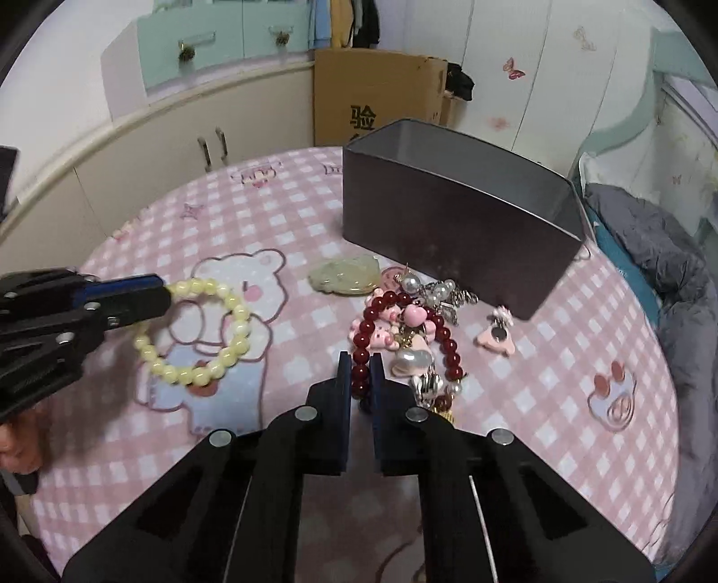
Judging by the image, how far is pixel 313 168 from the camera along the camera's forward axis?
25.9 cm

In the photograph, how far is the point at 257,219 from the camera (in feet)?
0.670

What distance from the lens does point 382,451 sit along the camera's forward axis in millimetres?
68

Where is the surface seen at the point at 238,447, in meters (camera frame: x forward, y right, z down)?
(0.065, -0.034, 0.045)

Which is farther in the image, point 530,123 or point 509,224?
point 530,123

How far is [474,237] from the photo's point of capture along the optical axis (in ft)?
0.446

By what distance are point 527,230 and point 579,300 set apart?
0.106 meters

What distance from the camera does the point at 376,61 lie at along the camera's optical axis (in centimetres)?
67.9

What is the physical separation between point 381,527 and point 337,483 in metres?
0.028

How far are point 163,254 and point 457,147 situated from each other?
245 mm

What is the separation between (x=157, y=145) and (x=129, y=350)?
62.4cm

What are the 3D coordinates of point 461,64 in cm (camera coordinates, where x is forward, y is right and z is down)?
(102.7, 54.7, -121.1)

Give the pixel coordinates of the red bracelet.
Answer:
(365, 332)

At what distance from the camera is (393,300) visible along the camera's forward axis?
14.4cm

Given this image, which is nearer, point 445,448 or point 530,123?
point 445,448

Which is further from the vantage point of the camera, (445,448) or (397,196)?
(397,196)

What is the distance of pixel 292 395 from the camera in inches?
4.78

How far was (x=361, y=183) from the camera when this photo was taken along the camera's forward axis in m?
0.152
